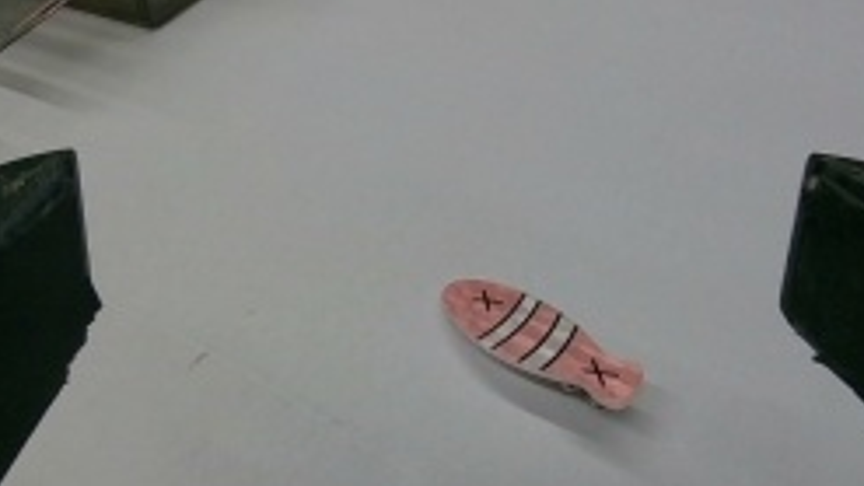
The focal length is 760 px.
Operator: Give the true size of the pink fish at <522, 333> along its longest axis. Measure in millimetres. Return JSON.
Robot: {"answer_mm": 53}
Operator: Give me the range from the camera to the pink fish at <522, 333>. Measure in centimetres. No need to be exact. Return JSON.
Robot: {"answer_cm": 18}
